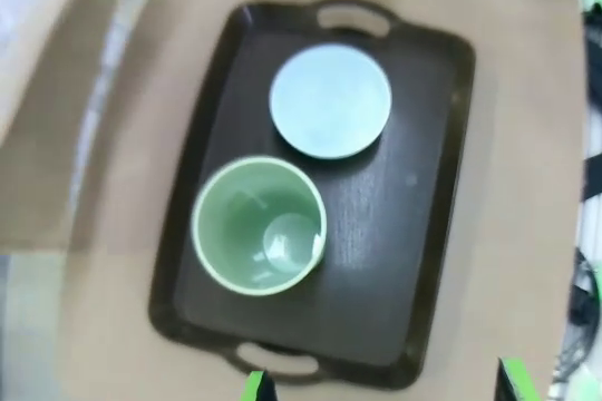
How wide should I open the fingers to get around the light blue bowl?
~11.6cm.
How far back from the lens is the light blue bowl?
~37.0cm.
